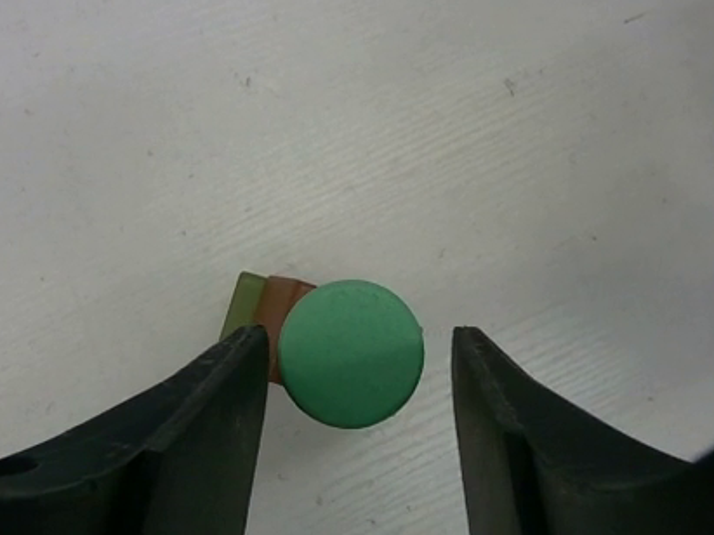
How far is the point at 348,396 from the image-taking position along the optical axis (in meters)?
0.135

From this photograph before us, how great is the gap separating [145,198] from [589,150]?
172 millimetres

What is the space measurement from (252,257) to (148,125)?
0.198 feet

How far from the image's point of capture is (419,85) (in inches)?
10.23

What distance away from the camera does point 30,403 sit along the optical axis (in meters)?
0.232

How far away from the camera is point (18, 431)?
0.758ft

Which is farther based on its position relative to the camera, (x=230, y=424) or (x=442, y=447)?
(x=442, y=447)

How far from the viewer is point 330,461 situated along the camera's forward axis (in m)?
0.243

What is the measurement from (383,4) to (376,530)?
7.76 inches

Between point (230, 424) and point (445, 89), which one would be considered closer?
point (230, 424)

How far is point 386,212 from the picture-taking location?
254 millimetres

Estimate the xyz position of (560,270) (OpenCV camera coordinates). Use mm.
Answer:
(79, 1, 261)

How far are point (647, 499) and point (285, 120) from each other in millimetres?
226

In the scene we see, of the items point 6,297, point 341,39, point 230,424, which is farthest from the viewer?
point 341,39

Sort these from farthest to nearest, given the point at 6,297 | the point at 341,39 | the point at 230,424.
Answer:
the point at 341,39 > the point at 6,297 > the point at 230,424

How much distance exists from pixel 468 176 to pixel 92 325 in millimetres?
146

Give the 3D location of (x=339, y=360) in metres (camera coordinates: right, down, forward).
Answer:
(-0.003, 0.018, 0.136)

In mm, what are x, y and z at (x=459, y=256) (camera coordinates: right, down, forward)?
(39, -4, 256)

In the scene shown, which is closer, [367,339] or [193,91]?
[367,339]

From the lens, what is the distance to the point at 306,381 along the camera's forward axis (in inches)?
5.33

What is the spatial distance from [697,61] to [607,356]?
132mm

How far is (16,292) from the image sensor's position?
235 millimetres

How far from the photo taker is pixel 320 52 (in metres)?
0.256
